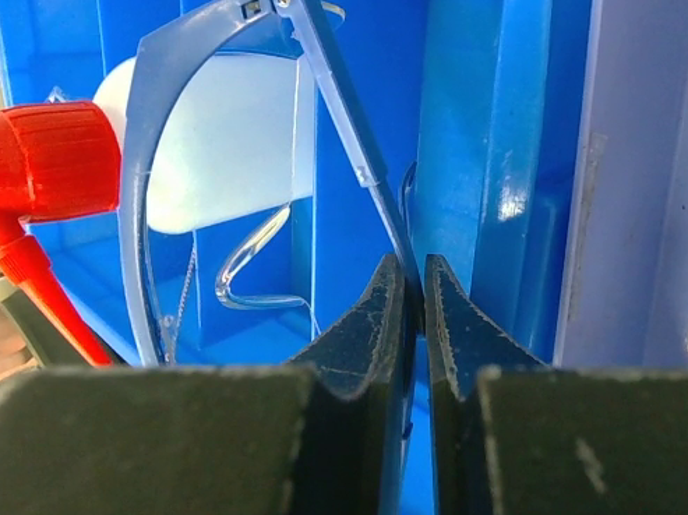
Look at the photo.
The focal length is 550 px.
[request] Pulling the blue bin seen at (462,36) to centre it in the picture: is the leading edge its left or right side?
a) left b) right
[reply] a
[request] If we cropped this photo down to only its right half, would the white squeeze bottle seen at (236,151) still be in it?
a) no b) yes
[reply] a
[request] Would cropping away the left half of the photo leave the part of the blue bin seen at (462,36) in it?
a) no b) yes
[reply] b
